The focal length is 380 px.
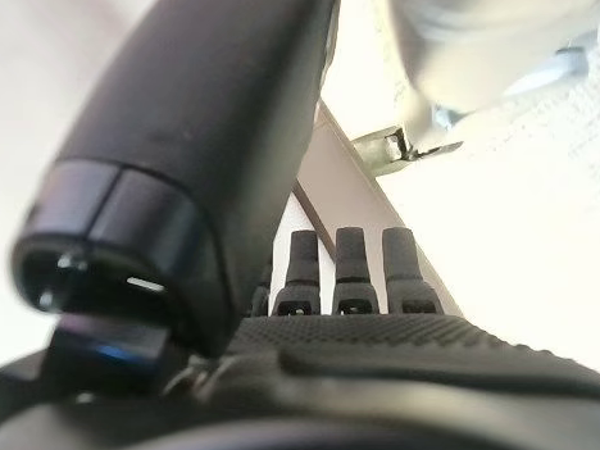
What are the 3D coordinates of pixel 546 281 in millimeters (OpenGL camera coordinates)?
(355, -81, -568)

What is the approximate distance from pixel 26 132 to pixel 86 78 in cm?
8.0

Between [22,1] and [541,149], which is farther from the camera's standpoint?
[541,149]

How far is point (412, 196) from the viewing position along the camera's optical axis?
59.2 centimetres

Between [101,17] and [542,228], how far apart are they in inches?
24.58

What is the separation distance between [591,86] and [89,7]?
623mm

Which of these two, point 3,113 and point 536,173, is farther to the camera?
point 536,173

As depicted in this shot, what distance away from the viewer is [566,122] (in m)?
0.529

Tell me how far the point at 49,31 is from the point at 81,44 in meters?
0.030

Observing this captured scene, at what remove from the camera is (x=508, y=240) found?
1.875ft

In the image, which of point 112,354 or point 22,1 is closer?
point 112,354

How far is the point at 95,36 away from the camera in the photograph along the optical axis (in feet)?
1.331

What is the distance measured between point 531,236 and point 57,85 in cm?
61.6

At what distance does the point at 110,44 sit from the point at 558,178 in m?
0.590

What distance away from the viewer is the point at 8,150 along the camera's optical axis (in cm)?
33.7

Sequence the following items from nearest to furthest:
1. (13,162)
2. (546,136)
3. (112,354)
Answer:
1. (112,354)
2. (13,162)
3. (546,136)

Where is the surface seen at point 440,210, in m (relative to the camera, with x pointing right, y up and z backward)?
(0.211, 0.022, -0.586)

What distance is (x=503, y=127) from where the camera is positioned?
548 millimetres

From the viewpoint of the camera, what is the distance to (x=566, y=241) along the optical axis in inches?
21.78

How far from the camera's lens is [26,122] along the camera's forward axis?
348 millimetres

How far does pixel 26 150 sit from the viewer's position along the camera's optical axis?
343mm

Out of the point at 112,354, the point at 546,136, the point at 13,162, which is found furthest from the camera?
the point at 546,136

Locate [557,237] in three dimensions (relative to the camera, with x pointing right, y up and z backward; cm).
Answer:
(36.1, -1.8, -55.5)
